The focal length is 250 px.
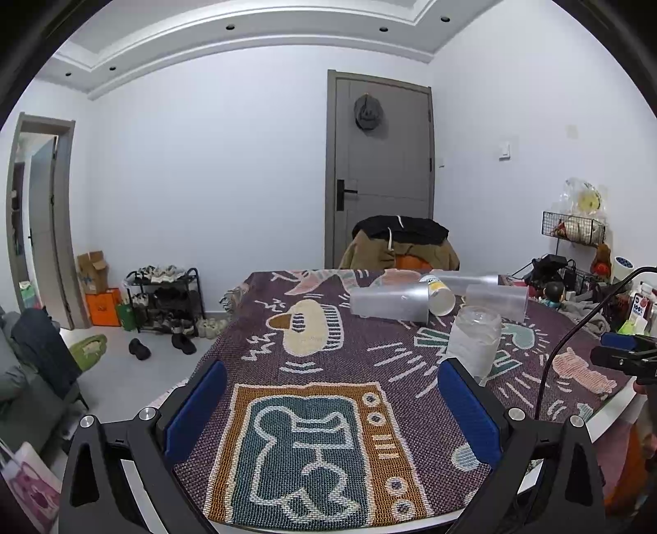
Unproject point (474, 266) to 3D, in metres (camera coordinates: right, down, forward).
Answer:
(0.926, -0.122, 1.442)

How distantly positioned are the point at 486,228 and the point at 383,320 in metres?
1.23

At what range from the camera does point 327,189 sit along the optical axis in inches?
70.17

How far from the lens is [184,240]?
173.8 cm

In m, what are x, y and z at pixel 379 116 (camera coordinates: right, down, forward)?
(0.365, -1.262, 1.557)

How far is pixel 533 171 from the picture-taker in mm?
835

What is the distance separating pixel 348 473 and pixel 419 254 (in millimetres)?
1197

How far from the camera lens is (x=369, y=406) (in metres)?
0.27

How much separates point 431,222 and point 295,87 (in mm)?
1444

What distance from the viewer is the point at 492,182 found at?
116.3cm

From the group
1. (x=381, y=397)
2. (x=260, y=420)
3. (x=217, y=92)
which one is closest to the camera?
(x=260, y=420)

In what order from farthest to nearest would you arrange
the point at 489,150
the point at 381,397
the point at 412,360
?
the point at 489,150 > the point at 412,360 > the point at 381,397

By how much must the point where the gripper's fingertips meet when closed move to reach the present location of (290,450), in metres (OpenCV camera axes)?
(-0.039, 0.125, 0.075)

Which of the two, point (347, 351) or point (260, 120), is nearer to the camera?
point (347, 351)

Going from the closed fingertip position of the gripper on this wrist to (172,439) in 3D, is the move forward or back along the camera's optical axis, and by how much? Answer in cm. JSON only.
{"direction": "back", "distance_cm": 7.4}

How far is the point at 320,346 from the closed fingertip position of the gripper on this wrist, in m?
0.27

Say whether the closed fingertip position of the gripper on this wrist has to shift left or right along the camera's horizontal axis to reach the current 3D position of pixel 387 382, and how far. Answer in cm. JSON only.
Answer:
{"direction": "right", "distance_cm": 7.5}

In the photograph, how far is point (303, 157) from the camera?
1686mm

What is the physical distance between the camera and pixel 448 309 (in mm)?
498

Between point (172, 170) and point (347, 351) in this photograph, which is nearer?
point (347, 351)

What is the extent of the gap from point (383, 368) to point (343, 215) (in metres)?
1.65

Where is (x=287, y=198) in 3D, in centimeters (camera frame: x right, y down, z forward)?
(-32.0, -63.7, 176.7)

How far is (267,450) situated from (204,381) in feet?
0.56

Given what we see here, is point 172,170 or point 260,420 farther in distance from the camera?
point 172,170

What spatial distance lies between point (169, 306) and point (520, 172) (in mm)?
2451

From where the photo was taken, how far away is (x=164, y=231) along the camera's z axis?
1.69 meters

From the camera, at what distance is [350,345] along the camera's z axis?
399 millimetres
